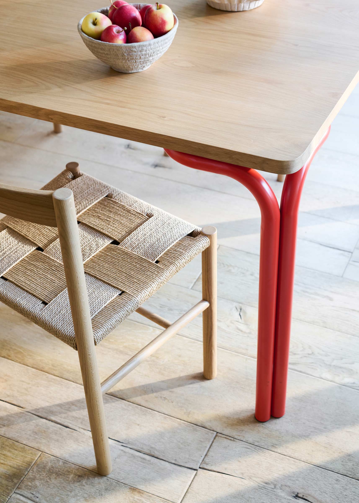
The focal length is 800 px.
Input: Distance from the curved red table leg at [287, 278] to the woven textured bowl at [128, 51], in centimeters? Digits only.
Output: 65.3
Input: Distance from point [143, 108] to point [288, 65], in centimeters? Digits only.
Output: 39.7
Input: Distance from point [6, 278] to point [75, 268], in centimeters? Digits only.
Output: 34.3
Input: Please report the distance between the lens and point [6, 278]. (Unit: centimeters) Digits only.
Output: 191.7
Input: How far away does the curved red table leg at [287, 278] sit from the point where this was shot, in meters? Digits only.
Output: 1.891
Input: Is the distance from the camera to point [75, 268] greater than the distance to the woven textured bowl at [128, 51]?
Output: no
